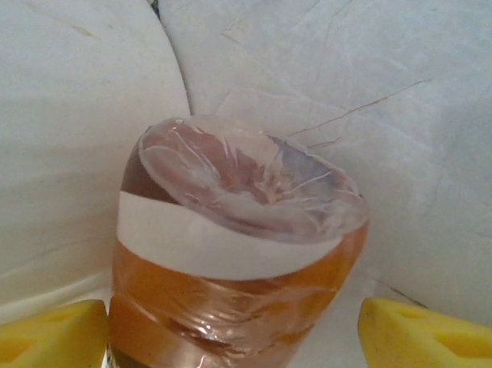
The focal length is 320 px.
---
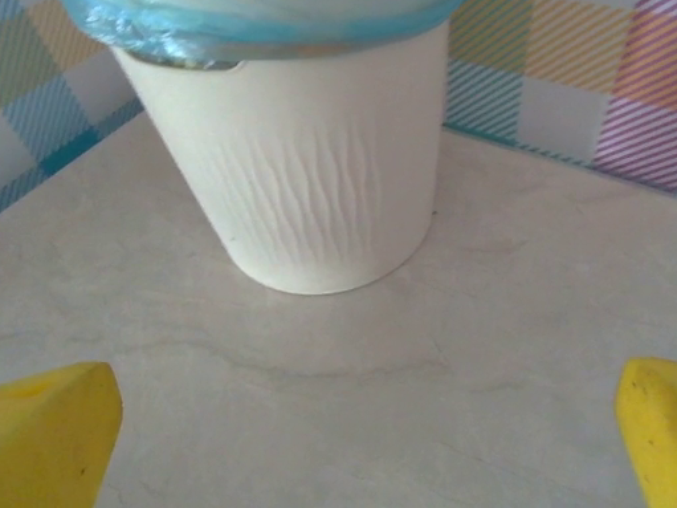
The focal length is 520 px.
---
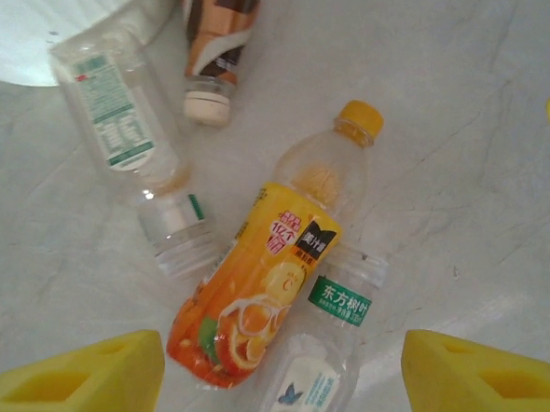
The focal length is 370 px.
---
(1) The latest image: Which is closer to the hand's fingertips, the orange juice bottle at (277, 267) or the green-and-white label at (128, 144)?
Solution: orange juice bottle
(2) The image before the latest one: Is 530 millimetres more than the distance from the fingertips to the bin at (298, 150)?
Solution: yep
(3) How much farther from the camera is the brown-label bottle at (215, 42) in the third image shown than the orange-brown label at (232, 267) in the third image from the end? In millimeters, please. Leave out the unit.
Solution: 183
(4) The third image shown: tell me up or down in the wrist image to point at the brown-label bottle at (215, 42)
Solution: up
